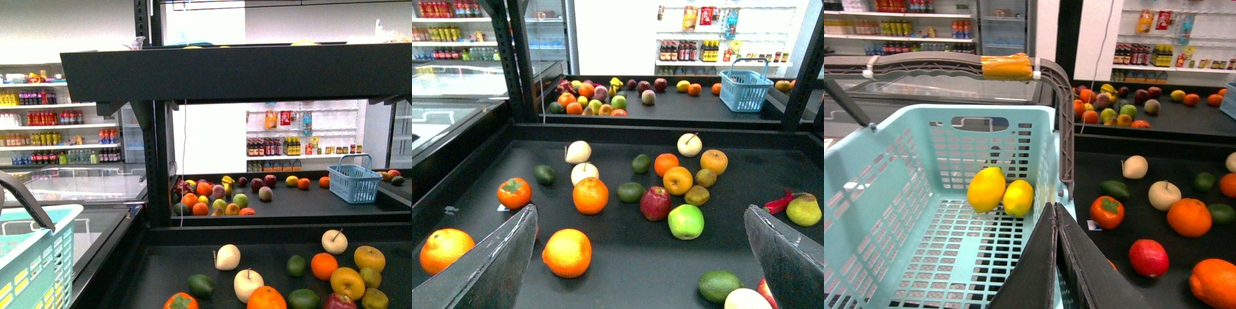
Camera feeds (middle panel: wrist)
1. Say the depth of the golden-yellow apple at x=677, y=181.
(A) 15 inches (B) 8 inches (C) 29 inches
C
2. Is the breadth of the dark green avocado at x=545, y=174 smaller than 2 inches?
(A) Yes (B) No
B
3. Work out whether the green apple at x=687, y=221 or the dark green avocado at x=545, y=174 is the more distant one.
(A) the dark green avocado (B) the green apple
A
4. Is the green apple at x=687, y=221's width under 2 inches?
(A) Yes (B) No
B
